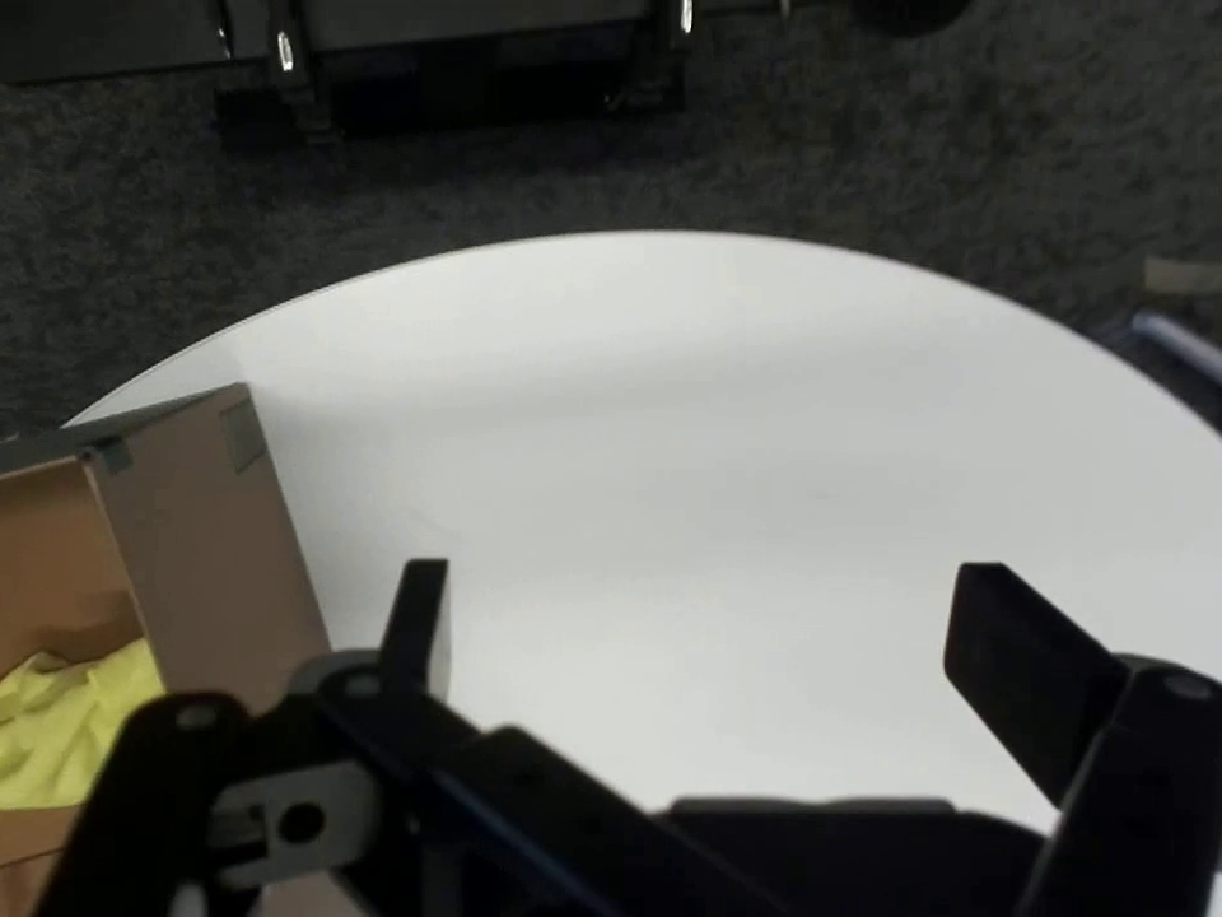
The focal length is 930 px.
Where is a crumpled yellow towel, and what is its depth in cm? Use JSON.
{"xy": [32, 745], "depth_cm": 60.4}
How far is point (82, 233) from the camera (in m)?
1.470
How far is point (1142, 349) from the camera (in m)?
1.454
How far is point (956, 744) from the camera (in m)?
0.707
